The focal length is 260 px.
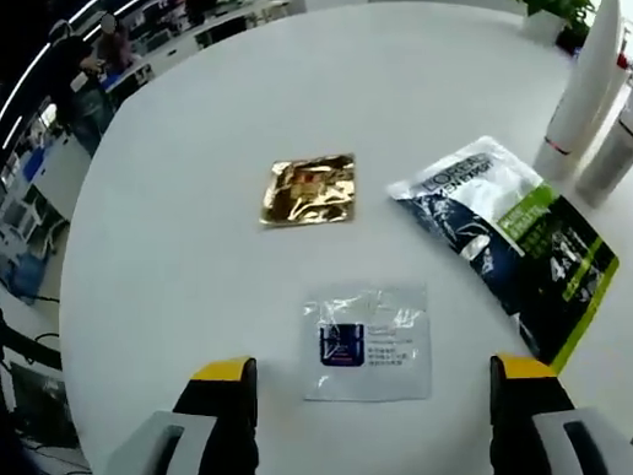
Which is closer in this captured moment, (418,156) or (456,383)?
(456,383)

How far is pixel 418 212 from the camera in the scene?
15.0 cm

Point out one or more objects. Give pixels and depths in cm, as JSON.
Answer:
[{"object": "white round table", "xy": [194, 181], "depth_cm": 22.3}]

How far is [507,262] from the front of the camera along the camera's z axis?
0.121m

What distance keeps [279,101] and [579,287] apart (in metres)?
0.330

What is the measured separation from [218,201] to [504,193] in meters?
0.215

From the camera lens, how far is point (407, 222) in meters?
0.153

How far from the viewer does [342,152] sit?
0.649ft

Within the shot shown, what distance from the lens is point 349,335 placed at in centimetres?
12.6

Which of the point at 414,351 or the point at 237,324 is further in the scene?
the point at 237,324

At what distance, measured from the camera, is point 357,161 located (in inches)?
7.46

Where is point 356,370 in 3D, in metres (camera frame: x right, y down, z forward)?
(0.018, 0.066, 0.116)

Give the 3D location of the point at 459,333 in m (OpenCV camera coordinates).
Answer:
(0.072, 0.050, 0.112)

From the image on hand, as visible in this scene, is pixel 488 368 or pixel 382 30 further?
pixel 382 30

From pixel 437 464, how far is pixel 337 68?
405 mm

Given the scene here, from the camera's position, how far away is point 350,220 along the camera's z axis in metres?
0.162

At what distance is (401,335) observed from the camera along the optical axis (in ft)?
0.394

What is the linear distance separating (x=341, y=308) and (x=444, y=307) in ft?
0.182
